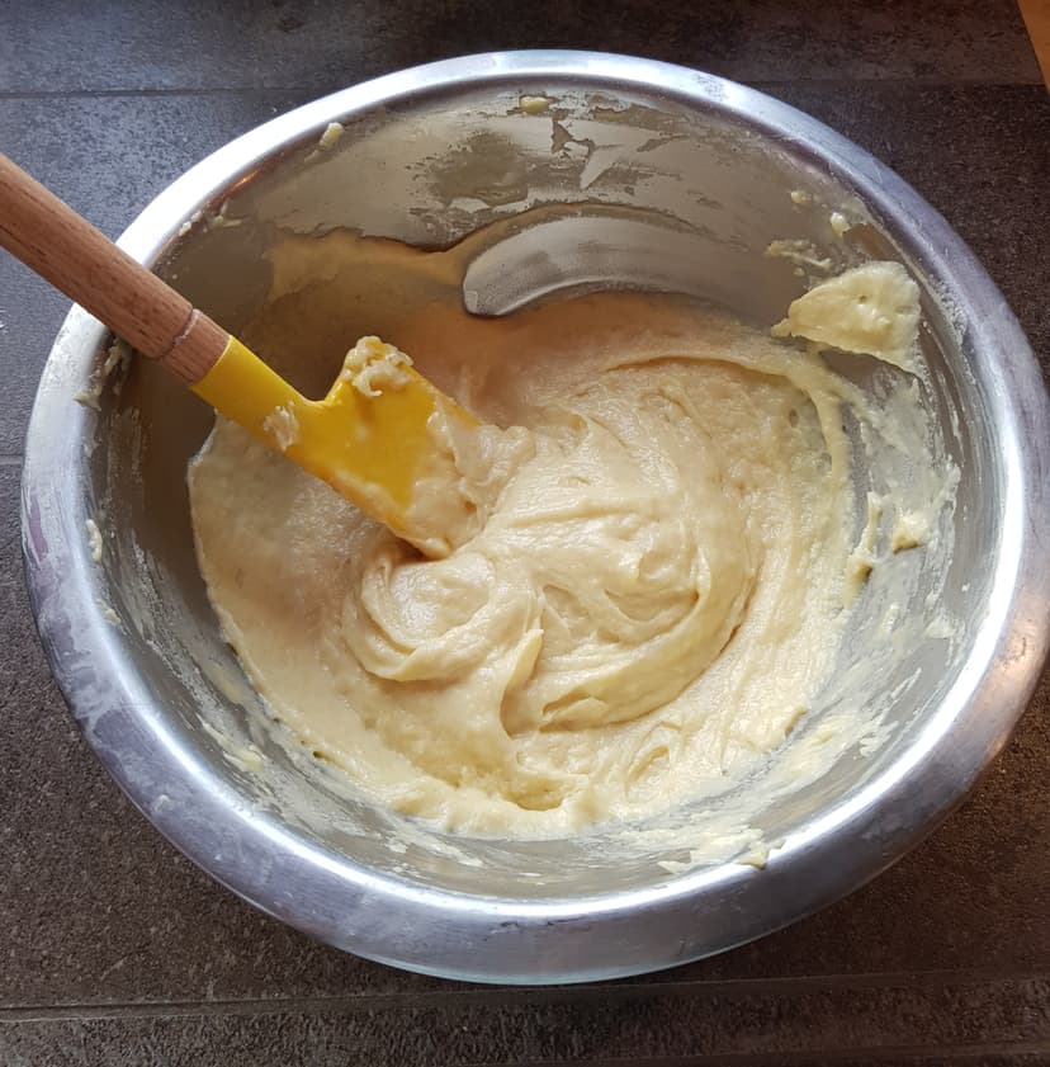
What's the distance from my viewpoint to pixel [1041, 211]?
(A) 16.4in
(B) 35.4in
A
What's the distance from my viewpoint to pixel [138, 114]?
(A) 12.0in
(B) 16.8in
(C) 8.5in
B
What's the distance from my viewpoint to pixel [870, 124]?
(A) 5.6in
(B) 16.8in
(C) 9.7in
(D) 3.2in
B
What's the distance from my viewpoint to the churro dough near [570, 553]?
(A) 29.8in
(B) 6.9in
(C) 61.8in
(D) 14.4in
D
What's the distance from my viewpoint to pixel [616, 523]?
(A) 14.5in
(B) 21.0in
A
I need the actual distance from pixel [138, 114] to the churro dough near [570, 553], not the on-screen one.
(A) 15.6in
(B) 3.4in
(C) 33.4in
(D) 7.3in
D
